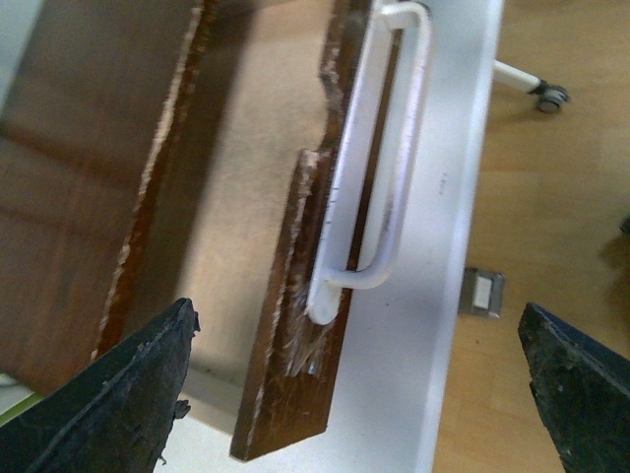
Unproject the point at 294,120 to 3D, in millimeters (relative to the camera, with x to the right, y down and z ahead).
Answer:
(-14, -84, 273)

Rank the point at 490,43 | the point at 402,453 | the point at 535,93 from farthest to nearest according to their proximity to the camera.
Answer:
the point at 535,93 → the point at 490,43 → the point at 402,453

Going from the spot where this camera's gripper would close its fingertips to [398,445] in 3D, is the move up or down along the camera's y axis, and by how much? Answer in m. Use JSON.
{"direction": "down", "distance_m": 0.148}

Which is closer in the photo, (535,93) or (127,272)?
(127,272)

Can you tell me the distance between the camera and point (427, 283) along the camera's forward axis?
33.9 cm

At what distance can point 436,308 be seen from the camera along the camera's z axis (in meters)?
0.330

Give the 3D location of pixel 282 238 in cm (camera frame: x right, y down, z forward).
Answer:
(-1.7, -0.2, 20.5)

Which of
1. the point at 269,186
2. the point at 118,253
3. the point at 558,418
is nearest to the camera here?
the point at 558,418

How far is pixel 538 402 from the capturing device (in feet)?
0.294

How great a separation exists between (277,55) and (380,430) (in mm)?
312

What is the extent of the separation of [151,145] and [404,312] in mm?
239

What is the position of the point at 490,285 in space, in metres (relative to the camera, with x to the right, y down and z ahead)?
(0.437, 0.107, 0.973)

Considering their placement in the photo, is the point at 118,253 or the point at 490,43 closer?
the point at 118,253

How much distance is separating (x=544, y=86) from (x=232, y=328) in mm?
1078

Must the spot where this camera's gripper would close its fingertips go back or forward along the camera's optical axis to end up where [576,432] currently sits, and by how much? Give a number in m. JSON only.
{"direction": "back", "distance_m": 0.024}

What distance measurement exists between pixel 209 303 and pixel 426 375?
0.184m

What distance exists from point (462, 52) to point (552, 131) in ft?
2.619

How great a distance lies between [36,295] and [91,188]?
0.252ft

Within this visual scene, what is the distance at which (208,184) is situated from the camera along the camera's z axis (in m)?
0.287

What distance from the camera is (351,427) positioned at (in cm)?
34.0

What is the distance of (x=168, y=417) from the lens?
0.283 ft

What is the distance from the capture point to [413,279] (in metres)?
0.345

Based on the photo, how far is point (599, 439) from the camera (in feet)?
0.239

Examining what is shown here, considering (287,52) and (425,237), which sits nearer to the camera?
(287,52)

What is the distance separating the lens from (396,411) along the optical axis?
32.6cm

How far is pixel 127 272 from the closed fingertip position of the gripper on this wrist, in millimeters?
157

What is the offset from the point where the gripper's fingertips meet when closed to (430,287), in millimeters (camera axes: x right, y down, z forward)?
(89, 20, 235)
